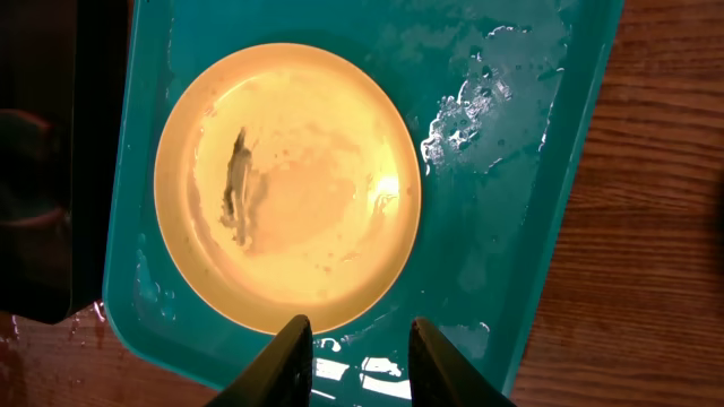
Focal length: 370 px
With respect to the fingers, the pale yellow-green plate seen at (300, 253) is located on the left.
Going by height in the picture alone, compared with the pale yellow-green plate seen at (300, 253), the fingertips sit lower.
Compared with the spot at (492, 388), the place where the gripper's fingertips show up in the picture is higher.
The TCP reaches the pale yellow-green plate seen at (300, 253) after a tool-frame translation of 1.6 in left, 2.6 in down and 5.6 in forward.
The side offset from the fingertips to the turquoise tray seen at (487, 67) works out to 2.9 in right.
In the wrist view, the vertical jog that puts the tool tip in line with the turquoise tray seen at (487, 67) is 2.1 in up.
